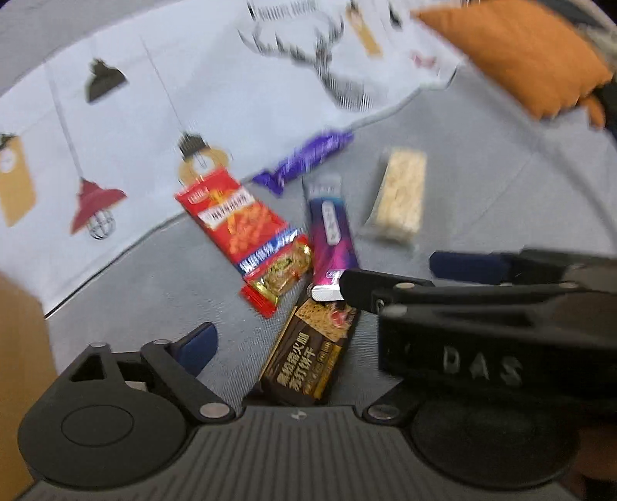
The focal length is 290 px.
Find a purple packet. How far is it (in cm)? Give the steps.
Position in the image: (331, 141)
Opposite edges: (297, 149), (311, 169)
Size in pixels = √((311 − 297)² + (169 − 149)²) = 24 px
Real size ≈ 2.6 cm
Distance = focal length × real size ÷ size in pixels = 290 × 2.6 ÷ 24 = 31.4 cm
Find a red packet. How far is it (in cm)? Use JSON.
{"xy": [268, 251], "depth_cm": 23.5}
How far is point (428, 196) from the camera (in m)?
0.262
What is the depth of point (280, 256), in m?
0.231
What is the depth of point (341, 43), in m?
0.376
